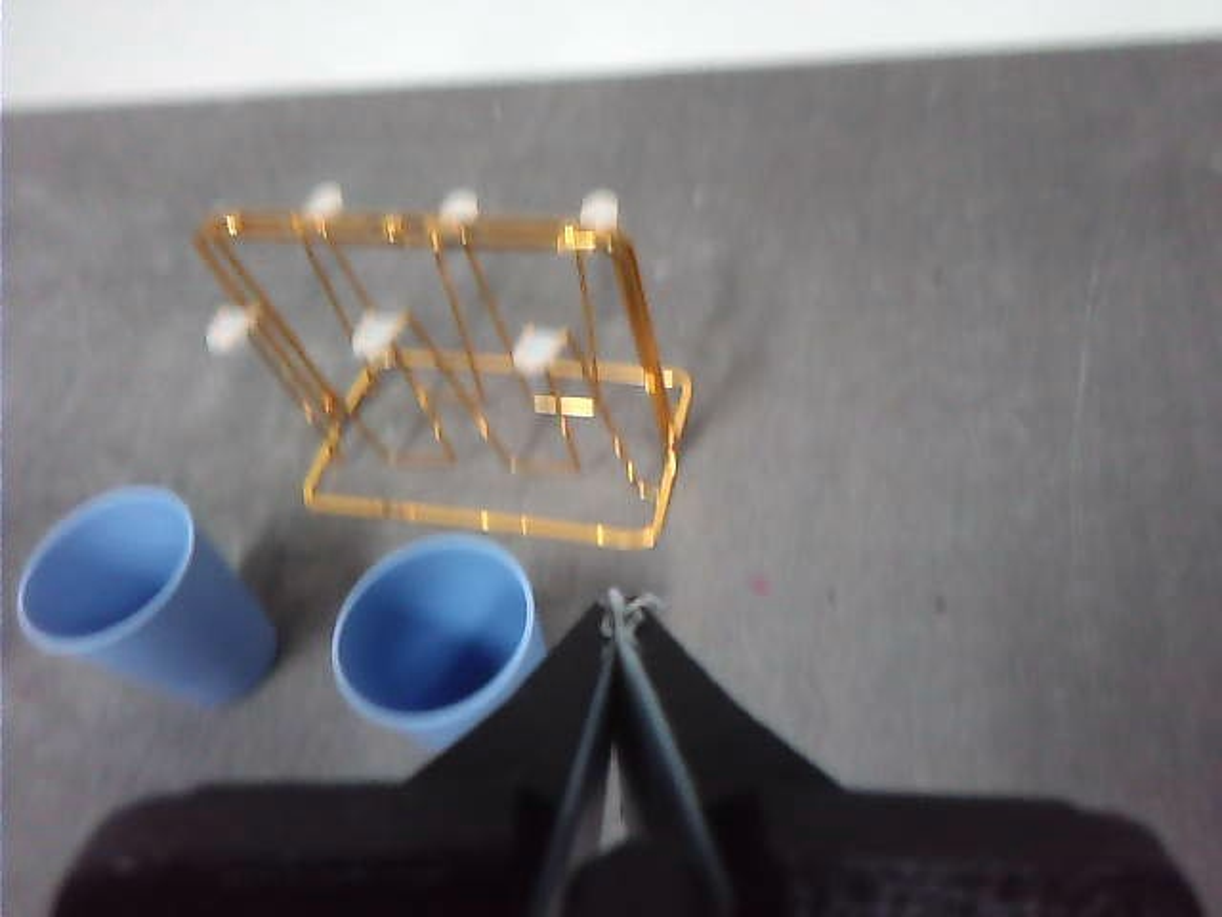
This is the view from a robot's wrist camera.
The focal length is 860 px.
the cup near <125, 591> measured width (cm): 8.0
